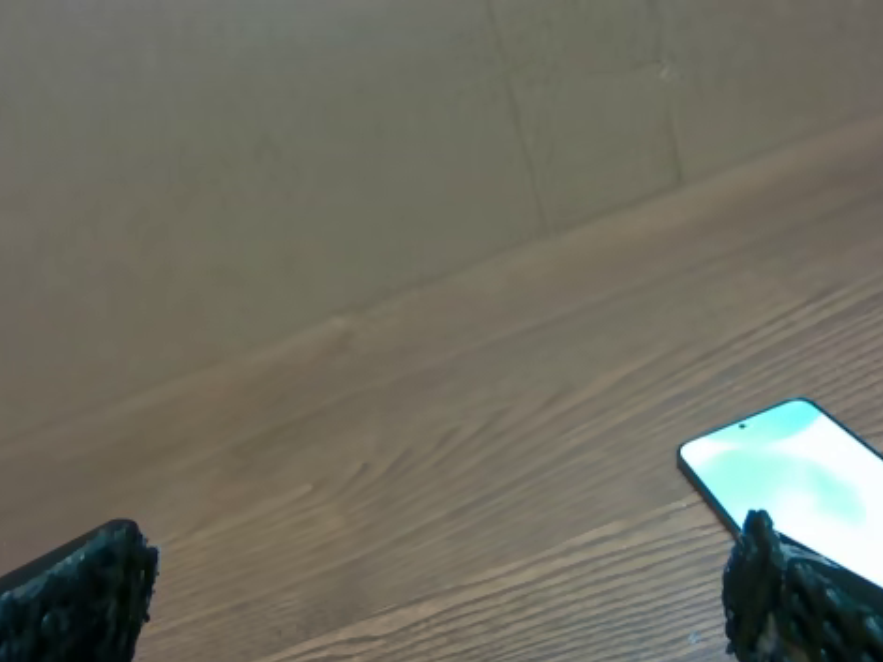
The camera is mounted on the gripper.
fingers to the phone at (780, 462) forward along the approach axis (inches) = 6
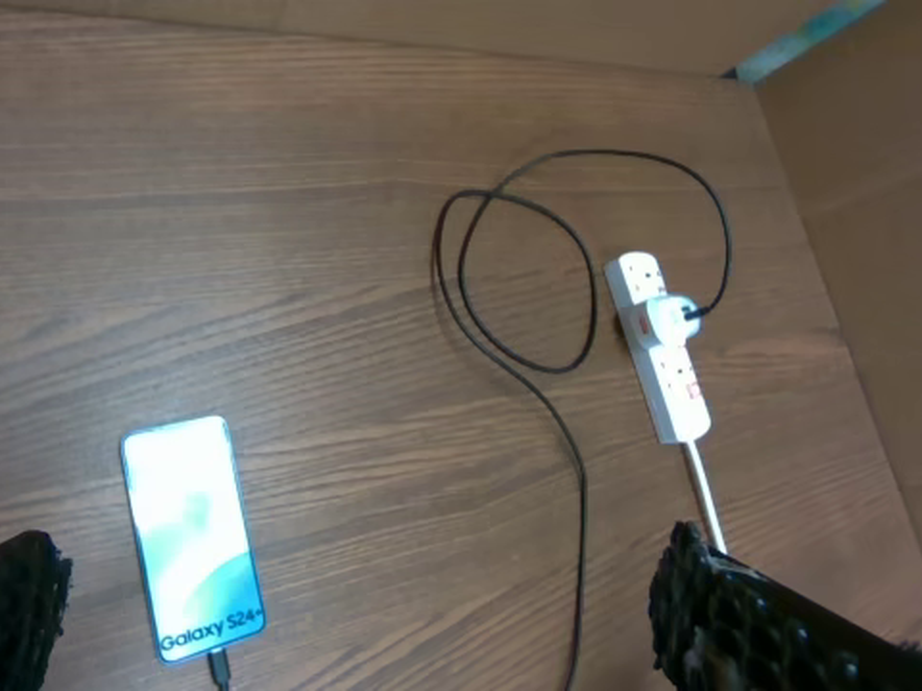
fingers to the phone at (194, 546) forward along the approach axis (inches) = 10
